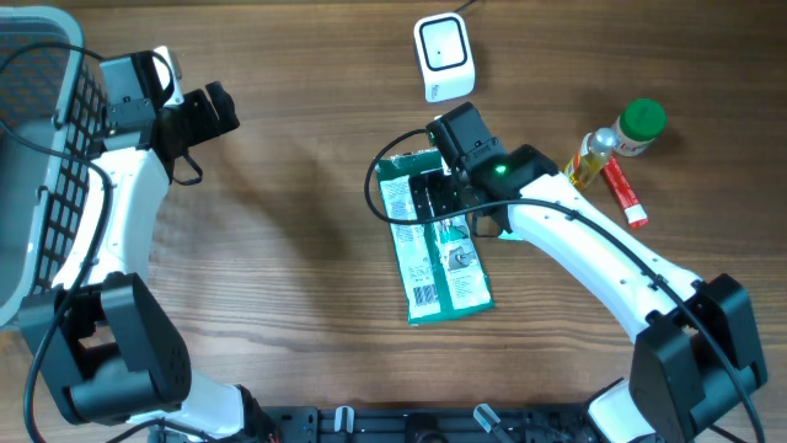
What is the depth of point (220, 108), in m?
0.768
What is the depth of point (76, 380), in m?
0.441
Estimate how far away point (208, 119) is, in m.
0.753
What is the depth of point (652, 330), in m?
0.420
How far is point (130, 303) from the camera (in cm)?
42.7
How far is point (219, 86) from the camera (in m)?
0.764
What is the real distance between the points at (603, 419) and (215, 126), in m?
0.609
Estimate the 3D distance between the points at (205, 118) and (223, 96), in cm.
4.1
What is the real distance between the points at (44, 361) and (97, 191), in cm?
16.5
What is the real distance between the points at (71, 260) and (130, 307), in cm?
8.2
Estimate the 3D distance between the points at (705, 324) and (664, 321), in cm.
8.5
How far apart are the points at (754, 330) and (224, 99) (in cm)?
65.7
